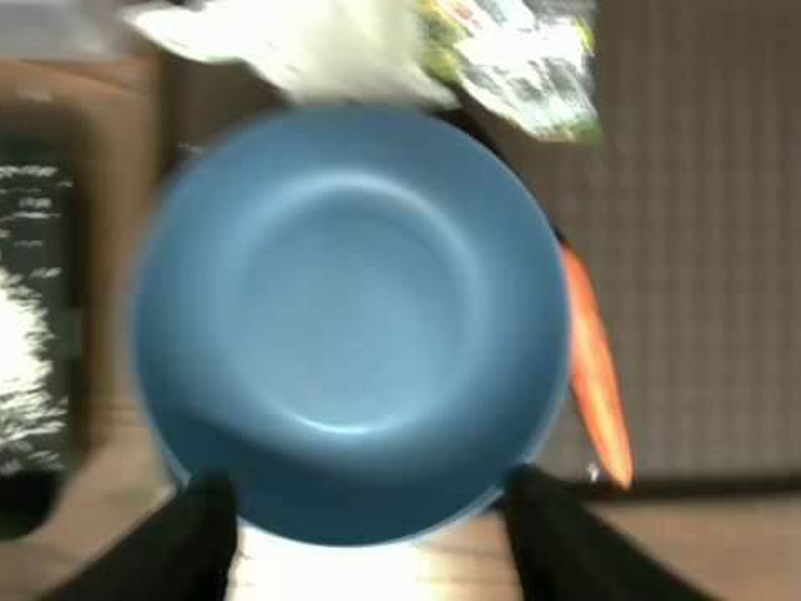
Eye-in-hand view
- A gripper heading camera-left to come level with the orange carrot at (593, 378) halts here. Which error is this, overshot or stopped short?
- Overshot
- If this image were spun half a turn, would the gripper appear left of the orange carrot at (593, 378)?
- No
